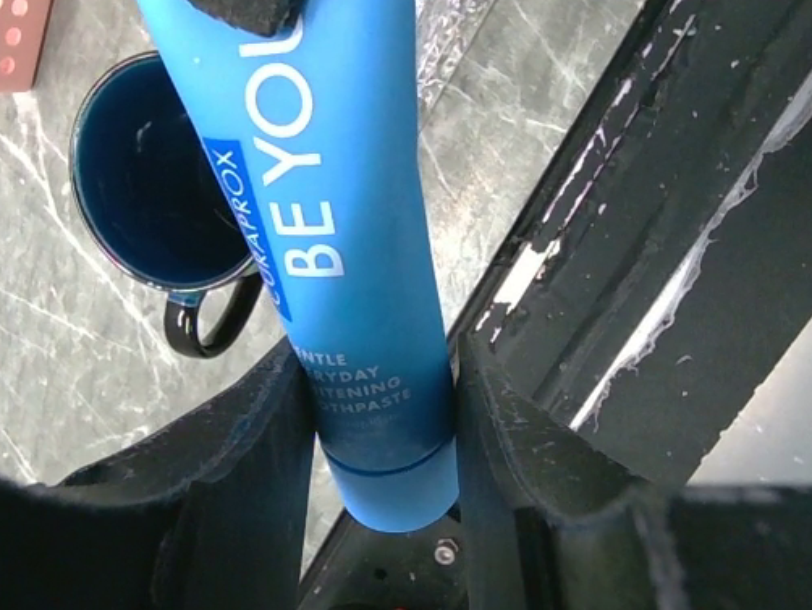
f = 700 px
**Question:** Should a stitched panorama frame go on the left or right edge to reveal more space on the dark mug's side of the gripper?
a) left
b) right
**Answer:** a

**Question:** If the blue toothpaste tube and the dark mug traded places in a tray, with the blue toothpaste tube moving to where the dark mug is, which way in the image would the blue toothpaste tube move, right or left?
a) right
b) left
**Answer:** b

**Question:** If you ran a tape measure from the lens to each object, which of the blue toothpaste tube or the dark mug would give the larger reading?
a) the dark mug
b) the blue toothpaste tube
**Answer:** a

